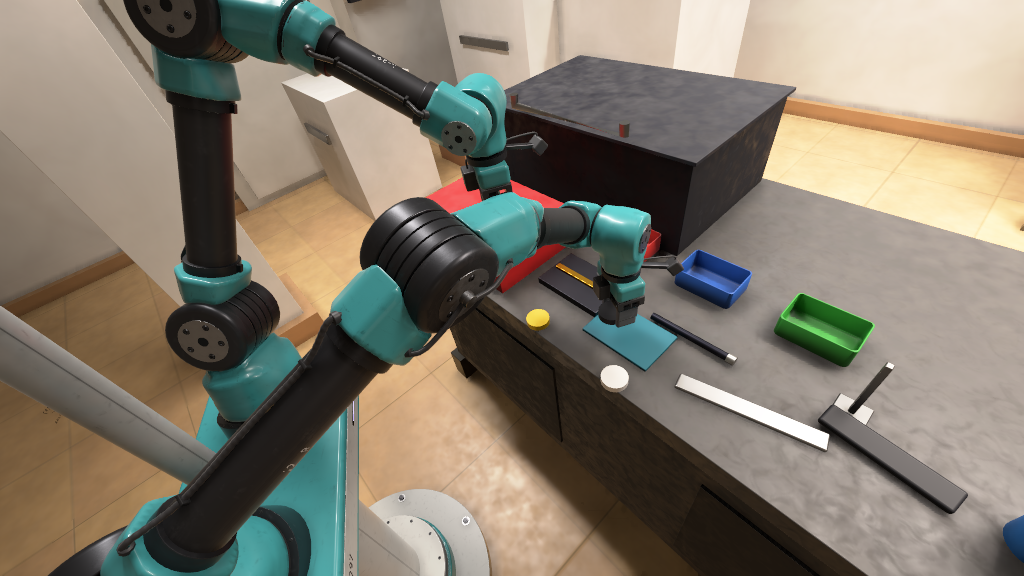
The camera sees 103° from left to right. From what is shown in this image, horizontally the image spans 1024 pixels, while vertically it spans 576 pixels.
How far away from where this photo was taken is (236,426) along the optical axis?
2.349ft

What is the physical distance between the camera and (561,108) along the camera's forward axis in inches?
44.08

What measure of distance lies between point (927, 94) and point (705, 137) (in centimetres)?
281.8

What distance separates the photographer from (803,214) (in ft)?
3.497

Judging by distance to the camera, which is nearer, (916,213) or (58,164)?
(58,164)

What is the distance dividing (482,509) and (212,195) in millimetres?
1236

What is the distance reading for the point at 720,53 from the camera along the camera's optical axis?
244.4cm

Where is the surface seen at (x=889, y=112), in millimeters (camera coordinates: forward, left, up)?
(2705, -2480, 1153)

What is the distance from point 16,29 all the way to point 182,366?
58.85 inches

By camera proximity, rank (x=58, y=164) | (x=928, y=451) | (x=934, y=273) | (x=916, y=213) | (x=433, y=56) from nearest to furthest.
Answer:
(x=928, y=451), (x=934, y=273), (x=58, y=164), (x=916, y=213), (x=433, y=56)

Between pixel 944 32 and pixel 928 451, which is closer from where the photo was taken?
pixel 928 451

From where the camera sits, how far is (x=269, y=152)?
3052mm

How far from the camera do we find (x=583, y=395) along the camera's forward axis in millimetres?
1007

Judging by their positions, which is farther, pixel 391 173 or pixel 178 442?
pixel 391 173

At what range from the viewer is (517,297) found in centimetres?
99.5

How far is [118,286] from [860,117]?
502.5 cm

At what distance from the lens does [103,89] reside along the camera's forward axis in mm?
1264

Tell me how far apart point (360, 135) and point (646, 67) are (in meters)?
1.784

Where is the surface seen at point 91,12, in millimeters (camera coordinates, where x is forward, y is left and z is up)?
(2272, 2320, 1520)

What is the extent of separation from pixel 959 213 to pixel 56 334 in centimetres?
497.8

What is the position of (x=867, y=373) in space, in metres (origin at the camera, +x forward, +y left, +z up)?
(0.737, -0.636, -0.153)

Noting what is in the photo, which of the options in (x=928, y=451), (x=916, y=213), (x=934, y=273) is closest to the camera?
(x=928, y=451)

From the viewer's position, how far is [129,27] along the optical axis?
91.45 inches
